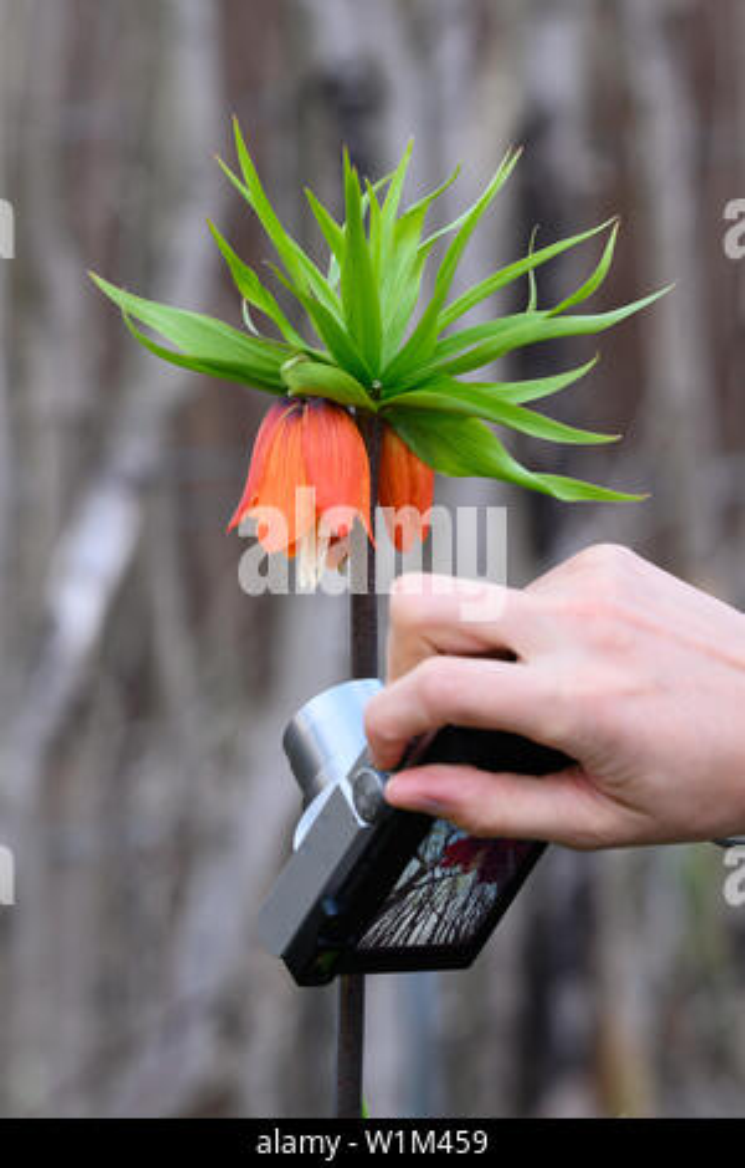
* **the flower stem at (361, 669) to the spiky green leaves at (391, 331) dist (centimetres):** 9
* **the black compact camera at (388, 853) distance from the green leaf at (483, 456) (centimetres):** 12
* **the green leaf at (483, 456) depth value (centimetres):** 54
